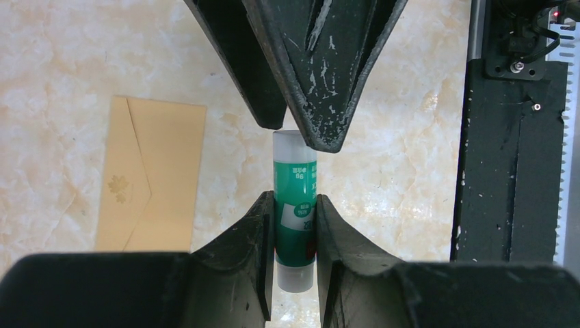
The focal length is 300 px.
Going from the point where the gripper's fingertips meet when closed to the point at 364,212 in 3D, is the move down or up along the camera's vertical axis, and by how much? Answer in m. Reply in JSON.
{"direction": "down", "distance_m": 0.039}

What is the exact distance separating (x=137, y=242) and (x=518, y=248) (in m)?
0.450

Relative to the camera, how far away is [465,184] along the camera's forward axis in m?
0.351

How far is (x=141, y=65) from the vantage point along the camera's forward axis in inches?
13.74

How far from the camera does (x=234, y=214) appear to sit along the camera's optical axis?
1.140 ft

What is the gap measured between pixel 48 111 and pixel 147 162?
133 millimetres

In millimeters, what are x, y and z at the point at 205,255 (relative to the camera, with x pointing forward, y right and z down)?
(73, -22, 23)

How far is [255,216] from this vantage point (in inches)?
4.23

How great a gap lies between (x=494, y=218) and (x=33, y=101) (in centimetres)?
56.5

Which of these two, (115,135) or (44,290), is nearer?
(44,290)

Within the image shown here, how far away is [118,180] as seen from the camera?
1.132 ft

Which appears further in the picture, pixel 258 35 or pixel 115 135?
pixel 115 135

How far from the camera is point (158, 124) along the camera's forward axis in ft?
1.139

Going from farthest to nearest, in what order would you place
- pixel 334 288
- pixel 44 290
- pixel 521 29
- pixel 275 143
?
pixel 521 29 > pixel 275 143 > pixel 334 288 > pixel 44 290

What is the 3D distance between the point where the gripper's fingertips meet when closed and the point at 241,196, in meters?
0.209

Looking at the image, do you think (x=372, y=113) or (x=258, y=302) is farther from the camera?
(x=372, y=113)

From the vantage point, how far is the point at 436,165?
353 mm

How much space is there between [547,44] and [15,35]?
631 millimetres

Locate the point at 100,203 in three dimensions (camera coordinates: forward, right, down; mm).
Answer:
(344, -228, 46)

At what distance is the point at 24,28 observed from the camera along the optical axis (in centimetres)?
34.8

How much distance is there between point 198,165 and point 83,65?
0.182 meters

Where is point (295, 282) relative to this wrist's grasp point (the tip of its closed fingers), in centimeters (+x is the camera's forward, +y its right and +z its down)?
(-1.6, 0.0, 3.4)

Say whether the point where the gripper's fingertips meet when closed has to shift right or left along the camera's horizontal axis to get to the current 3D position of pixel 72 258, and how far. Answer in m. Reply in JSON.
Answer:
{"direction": "left", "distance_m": 0.025}

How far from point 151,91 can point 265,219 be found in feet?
1.013

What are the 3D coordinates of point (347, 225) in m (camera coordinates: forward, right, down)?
(0.100, 0.018, 0.021)

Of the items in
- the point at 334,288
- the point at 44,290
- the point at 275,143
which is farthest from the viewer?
the point at 275,143

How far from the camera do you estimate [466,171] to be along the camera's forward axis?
1.152 feet
